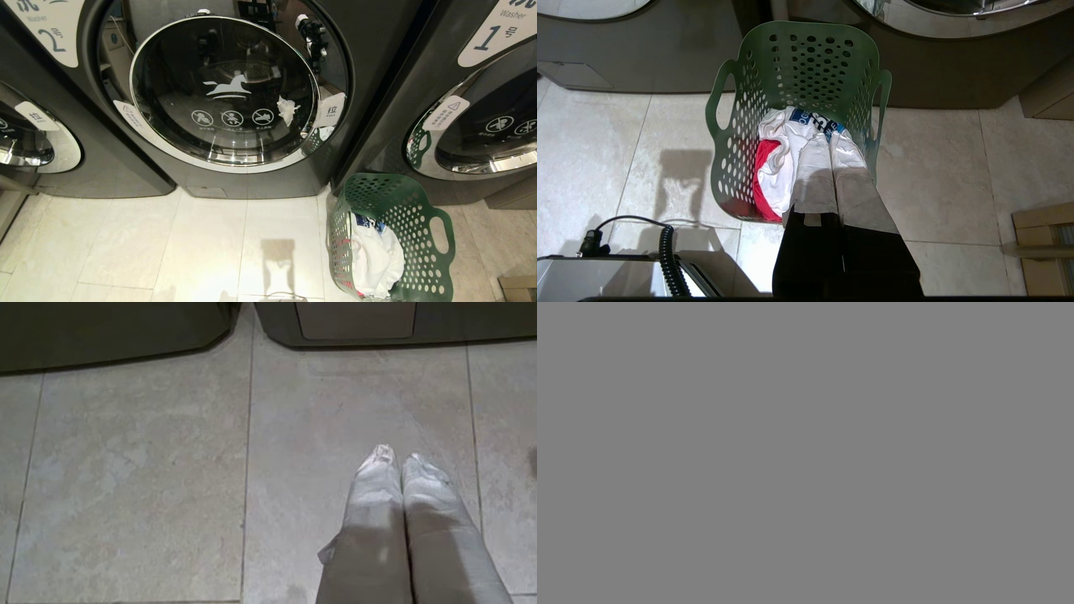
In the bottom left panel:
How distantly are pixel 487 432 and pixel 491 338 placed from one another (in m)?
0.15

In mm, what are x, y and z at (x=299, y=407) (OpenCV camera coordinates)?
(49, -68, 837)

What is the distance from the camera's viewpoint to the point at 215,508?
796 mm

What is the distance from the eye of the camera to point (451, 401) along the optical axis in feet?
2.61

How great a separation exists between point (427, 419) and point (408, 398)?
0.04 metres

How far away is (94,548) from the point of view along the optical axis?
80.6 cm

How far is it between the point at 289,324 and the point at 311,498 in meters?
0.25

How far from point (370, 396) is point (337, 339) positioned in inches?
3.86

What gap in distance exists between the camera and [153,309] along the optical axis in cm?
78.6

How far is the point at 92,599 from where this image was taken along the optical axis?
778 mm

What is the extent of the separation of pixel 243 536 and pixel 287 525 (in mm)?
65

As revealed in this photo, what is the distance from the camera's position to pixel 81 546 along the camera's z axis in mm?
811

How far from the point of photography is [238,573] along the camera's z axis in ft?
2.47

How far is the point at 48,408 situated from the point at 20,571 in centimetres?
25.5

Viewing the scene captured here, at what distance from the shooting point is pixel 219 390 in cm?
87.1

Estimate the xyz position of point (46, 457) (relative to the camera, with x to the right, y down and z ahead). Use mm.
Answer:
(-332, 10, 875)

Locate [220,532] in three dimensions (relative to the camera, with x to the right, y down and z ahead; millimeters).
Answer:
(-67, 115, 780)

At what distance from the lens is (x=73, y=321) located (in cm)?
80.3
